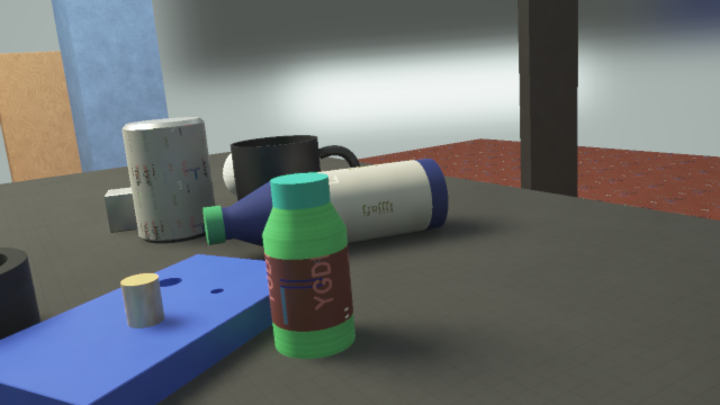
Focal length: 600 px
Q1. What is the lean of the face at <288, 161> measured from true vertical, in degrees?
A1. 0

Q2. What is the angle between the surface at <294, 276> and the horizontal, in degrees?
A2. 90

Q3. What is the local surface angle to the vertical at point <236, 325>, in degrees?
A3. 0

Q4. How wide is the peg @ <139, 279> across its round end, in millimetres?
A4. 19

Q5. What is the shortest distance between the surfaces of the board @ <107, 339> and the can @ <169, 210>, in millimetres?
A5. 113

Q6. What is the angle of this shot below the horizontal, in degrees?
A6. 12

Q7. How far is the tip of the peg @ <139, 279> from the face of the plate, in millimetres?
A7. 24

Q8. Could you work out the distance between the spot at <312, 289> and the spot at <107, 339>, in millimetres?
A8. 108

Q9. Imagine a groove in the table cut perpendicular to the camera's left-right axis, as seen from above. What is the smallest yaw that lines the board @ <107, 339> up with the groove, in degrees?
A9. 28

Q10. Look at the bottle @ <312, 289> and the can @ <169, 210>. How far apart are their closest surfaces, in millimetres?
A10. 241

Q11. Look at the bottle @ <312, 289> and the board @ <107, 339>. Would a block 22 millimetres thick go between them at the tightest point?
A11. nope

